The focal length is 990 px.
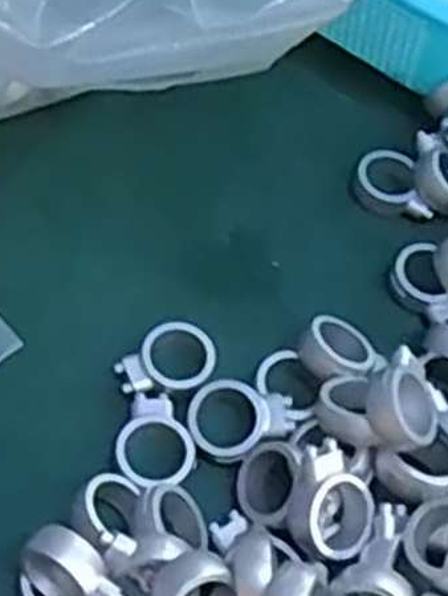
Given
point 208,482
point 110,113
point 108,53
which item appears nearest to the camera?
point 108,53

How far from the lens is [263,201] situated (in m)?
0.389

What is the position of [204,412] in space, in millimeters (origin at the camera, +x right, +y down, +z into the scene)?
(-7, 38, 334)

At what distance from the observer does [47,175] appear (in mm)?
387

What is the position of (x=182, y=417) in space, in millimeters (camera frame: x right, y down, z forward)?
(-14, 40, 336)

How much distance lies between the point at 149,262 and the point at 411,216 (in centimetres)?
10.5

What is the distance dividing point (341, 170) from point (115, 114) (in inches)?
3.69

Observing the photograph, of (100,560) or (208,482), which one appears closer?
(100,560)

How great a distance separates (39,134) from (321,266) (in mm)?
125

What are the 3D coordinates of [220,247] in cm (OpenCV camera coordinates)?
(-0.2, -2.0, 37.7)

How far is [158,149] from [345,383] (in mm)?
124

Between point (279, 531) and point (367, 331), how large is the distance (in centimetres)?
9.2

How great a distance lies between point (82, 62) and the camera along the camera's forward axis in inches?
10.63

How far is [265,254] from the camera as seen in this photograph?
1.244 feet

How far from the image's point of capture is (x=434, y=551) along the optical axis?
314 millimetres

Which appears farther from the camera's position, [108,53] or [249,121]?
[249,121]

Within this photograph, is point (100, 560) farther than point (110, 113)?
No

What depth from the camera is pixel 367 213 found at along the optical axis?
0.393 meters

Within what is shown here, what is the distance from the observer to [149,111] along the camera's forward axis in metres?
0.399

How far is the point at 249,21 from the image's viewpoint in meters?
0.285

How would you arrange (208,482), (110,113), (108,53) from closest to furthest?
(108,53) → (208,482) → (110,113)

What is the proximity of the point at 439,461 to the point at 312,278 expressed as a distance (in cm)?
8.5

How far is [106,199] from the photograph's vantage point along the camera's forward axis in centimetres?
38.2
